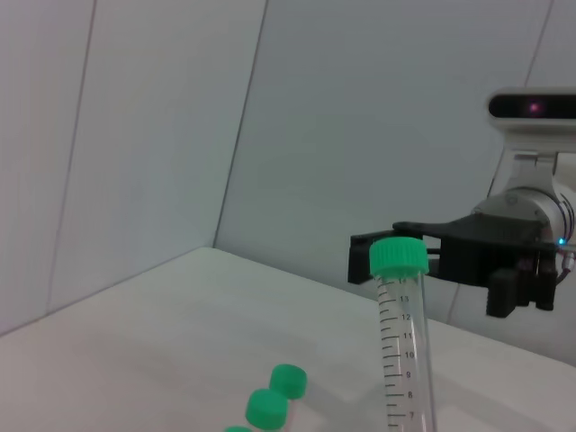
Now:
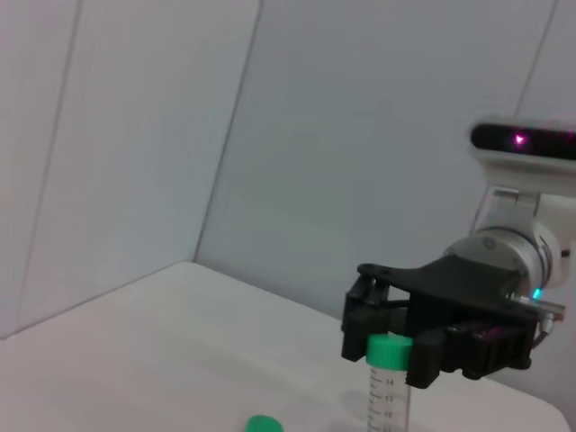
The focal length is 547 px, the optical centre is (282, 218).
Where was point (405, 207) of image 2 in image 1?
[420, 182]
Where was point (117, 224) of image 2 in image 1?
[139, 209]
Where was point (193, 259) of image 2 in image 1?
[213, 245]
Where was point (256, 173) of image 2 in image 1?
[271, 156]
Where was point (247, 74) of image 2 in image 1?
[258, 58]
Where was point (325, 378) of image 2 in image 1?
[348, 350]
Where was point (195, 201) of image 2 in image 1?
[212, 186]
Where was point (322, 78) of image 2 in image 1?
[332, 59]
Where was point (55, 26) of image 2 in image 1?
[74, 13]
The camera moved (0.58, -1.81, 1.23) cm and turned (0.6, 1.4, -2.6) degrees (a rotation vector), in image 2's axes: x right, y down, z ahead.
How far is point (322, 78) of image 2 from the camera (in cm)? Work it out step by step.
Match in image 1: (332, 59)
Lens distortion: small
Corrected for the turn = (332, 59) rotated by (-0.6, -1.4, 2.6) degrees = (325, 68)
Parallax in y = 68 - 78 = -10 px
Pixels from centre = 68 - 218 = -150 px
Depth = (focal length * move down - pixels from centre * move ahead) / parallax = (547 * (-1.81) - (-150) * 1.23) / (-10) = (-990.07 - (-184.5)) / (-10) = -805.57 / (-10) = 80.6 cm
